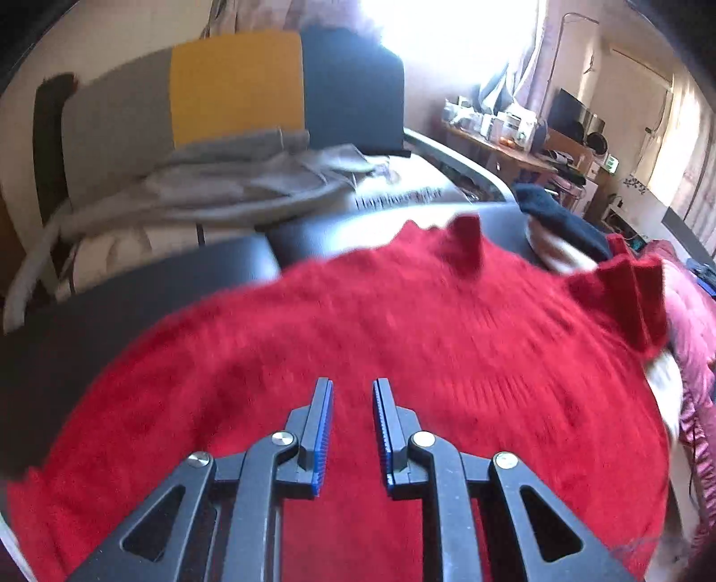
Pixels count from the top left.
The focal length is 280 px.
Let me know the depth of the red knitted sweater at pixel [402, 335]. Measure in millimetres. Maybe 213 millimetres.
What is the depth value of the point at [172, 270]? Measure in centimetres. Looks like 26.4 centimetres.
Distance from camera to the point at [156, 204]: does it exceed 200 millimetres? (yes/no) Yes.
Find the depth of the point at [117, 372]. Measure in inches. It's roughly 6.2 inches from the lens.
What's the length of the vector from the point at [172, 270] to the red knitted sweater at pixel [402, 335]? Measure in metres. Roughly 0.257 metres.
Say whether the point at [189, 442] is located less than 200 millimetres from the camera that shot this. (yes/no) Yes.
